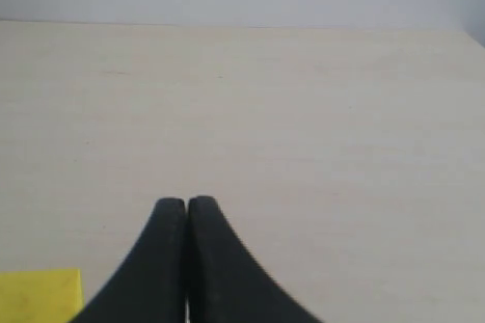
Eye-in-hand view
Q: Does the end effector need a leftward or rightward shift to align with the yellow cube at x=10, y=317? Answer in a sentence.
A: For the yellow cube at x=10, y=317, it's left.
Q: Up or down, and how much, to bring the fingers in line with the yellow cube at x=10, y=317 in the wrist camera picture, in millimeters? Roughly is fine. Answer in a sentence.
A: Nudge it 88 millimeters down.
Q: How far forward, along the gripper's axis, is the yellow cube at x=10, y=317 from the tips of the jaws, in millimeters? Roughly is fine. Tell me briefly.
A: 67 millimeters or so.
